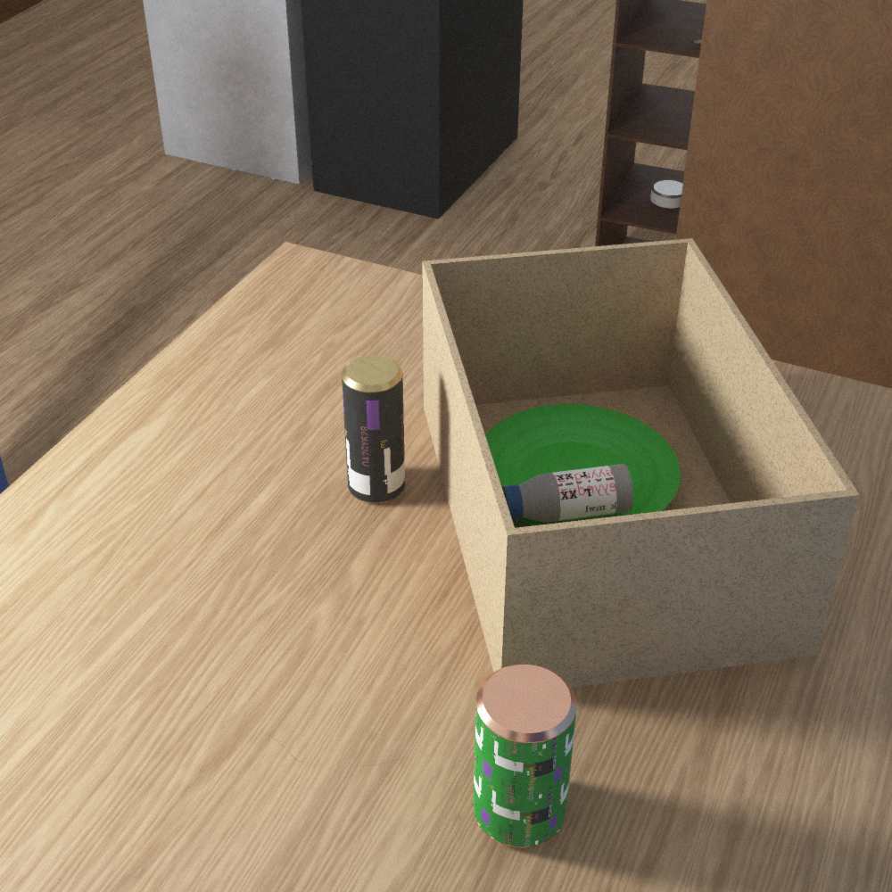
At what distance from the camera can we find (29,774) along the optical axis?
93.6cm

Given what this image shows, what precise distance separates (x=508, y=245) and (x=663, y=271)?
2043 mm

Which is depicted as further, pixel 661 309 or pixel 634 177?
pixel 634 177

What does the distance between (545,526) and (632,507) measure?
0.274 m

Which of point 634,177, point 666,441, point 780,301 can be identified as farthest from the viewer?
point 634,177

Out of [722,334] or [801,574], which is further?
[722,334]

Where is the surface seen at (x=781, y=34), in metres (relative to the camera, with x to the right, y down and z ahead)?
(0.579, -0.709, 2.204)

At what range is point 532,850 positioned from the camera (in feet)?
2.911

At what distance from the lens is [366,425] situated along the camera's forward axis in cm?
111.2

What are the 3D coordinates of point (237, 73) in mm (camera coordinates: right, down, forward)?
(-549, -981, 3370)

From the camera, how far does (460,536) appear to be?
1120mm

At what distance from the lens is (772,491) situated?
42.10 inches

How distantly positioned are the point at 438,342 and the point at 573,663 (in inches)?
12.44

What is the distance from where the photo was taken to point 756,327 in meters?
2.554

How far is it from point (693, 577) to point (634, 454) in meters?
0.279

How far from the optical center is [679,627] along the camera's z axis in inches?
38.59

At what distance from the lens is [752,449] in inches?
43.43
